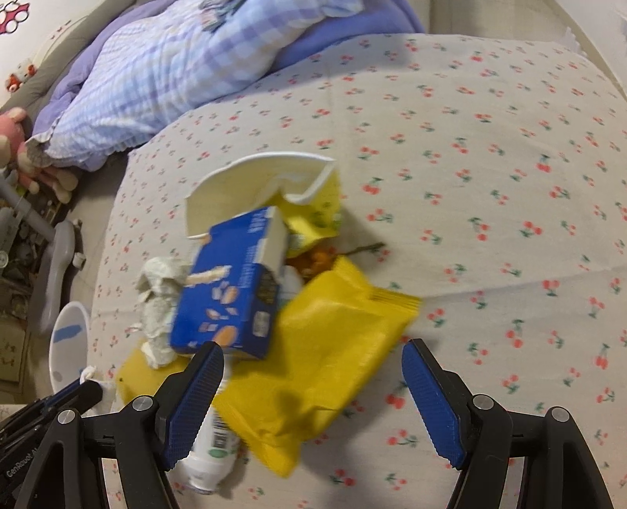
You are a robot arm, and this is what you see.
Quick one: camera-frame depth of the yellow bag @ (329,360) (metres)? Around 0.148 metres.
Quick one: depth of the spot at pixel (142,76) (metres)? Around 0.426 metres.
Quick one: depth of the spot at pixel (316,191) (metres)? Around 0.171 metres.
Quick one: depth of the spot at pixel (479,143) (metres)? Around 0.207 metres.
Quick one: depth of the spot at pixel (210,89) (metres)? Around 0.346 metres.
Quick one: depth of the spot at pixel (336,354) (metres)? Around 0.148 metres.
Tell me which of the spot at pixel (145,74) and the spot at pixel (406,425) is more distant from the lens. The spot at pixel (145,74) is farther.
